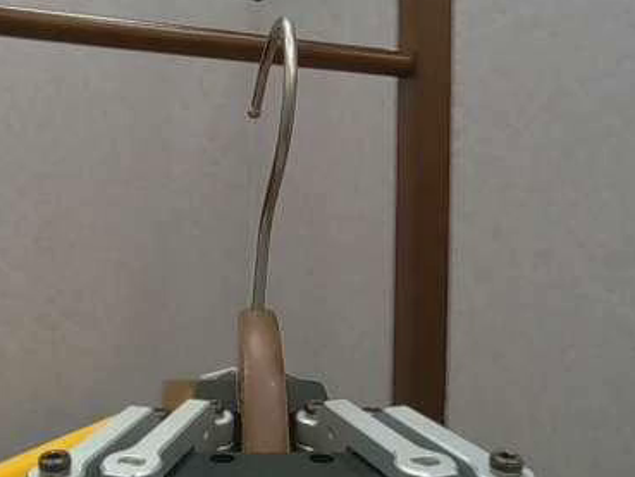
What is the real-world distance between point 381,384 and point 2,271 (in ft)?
3.999

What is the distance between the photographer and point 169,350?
2.332m

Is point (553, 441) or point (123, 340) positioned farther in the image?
point (123, 340)

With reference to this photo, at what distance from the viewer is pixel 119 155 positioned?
2.229 metres

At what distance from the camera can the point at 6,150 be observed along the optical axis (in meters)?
2.025

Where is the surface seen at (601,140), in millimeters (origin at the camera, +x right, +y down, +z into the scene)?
(466, -163, 1195)

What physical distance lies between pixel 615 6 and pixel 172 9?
1579 millimetres

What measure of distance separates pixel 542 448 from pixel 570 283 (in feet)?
0.945

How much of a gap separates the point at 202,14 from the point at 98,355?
1.246 m

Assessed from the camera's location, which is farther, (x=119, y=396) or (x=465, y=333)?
(x=119, y=396)

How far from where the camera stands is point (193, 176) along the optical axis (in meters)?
2.383

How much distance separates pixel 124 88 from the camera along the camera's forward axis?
7.343 feet

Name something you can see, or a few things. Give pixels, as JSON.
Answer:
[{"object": "metal hook", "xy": [279, 157]}, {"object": "wooden hanger", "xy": [260, 367]}]

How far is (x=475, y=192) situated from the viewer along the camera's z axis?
130.4cm

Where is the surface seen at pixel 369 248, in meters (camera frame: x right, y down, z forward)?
(0.125, 0.026, 1.719)

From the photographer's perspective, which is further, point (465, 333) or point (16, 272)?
point (16, 272)

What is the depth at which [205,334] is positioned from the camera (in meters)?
2.409

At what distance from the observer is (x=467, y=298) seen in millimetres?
1294
